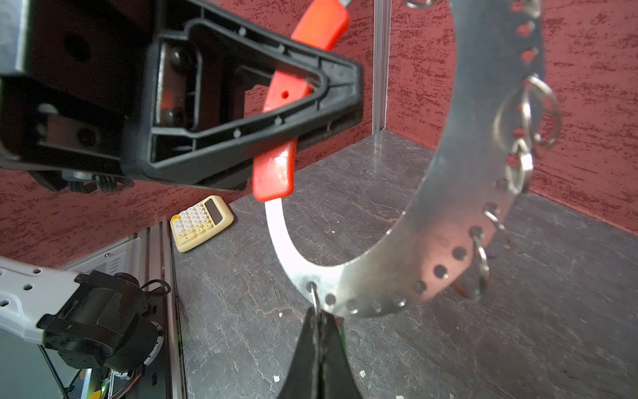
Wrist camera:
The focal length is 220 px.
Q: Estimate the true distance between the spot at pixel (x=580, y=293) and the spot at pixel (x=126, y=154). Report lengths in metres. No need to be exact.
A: 0.54 metres
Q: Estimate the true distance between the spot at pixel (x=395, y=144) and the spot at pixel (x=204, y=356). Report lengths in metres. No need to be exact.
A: 0.67 metres
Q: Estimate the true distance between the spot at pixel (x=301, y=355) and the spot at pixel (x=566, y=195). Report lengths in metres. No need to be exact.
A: 0.64 metres
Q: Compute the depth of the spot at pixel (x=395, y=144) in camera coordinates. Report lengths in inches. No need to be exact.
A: 28 inches
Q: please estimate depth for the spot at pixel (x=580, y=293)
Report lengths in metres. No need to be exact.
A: 0.33 metres
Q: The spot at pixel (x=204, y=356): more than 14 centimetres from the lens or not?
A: yes
